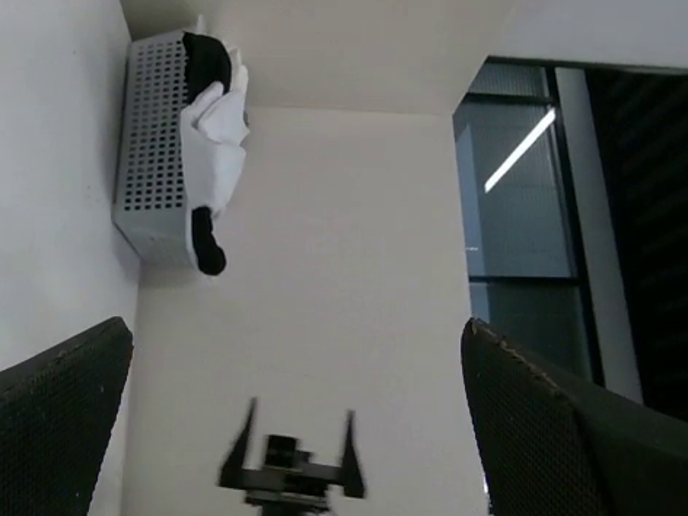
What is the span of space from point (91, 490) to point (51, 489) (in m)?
0.020

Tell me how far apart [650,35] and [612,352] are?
2.925 m

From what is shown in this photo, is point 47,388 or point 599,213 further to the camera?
point 599,213

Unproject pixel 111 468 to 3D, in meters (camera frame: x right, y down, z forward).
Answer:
(-0.316, 0.286, 0.758)

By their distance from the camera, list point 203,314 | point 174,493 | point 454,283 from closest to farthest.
point 174,493
point 203,314
point 454,283

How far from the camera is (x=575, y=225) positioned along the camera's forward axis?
12.472 feet

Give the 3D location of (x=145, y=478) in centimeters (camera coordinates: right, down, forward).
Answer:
(-29.7, 33.0, 83.6)

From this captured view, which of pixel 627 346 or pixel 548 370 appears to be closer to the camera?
pixel 548 370

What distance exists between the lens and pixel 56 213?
1.642 ft

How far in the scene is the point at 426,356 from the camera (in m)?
0.954

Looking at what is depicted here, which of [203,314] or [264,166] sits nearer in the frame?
[203,314]

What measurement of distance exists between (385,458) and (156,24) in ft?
2.453

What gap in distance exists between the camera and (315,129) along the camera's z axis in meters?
1.050

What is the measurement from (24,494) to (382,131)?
3.340ft

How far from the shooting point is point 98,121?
618 mm

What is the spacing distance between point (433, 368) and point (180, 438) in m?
0.418

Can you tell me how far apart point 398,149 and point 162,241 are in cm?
49.1

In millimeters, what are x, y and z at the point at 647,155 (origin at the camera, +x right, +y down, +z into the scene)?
(1816, -615, 3497)

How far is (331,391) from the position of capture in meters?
0.917

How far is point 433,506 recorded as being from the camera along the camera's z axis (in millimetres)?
884

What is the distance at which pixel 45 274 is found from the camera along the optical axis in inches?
18.88

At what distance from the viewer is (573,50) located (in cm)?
99.3

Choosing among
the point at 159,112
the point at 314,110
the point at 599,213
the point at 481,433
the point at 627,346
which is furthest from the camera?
the point at 599,213
